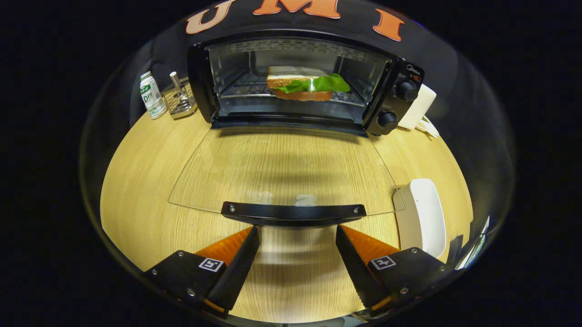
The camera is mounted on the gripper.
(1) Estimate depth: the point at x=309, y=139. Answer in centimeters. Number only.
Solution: 24
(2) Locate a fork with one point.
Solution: Can't see any fork.
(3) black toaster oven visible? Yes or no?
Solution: Yes.
